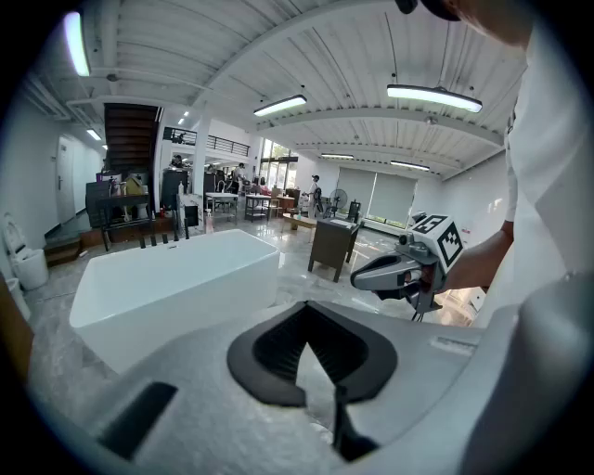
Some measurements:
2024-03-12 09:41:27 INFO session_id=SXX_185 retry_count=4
What distance separates the tub at column 176, row 278 from the camera? Answer in a sentence.
Answer:
The depth is 3ft.
Work out how far the tub at column 176, row 278 is from pixel column 393, row 202. Tell me briefly.
Answer:
20ft or so.
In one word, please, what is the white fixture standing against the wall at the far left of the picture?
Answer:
Toilet
How far does pixel column 255, row 207 lie from the point of view of this shot? Tell me briefly.
Answer:
15ft from the camera.
Estimate the camera's range to pixel column 368, row 165. Tell me briefly.
Answer:
15ft from the camera.
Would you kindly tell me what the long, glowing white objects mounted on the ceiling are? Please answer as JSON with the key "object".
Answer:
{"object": "lights"}
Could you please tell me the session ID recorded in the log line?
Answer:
It is SXX_185.
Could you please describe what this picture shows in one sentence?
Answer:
A fisheye view from a gripper shows a bright, spacious indoor room with a white bathtub, desks and tables, a staircase, and a person on the right holding a device with black-and-white square markers.
